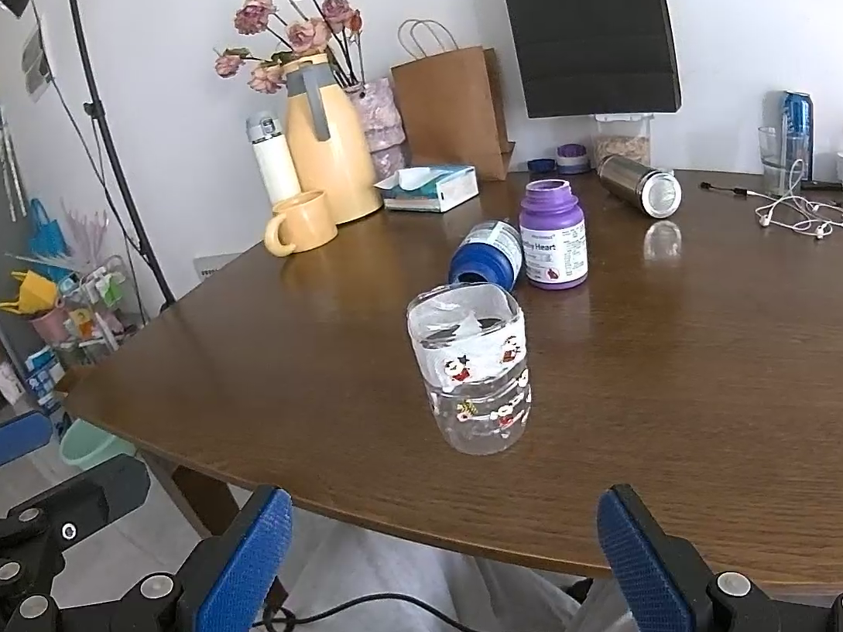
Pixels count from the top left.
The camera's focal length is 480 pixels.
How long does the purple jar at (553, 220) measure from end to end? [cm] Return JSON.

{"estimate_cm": 10.7}

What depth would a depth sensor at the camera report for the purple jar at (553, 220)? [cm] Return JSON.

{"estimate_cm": 42.2}

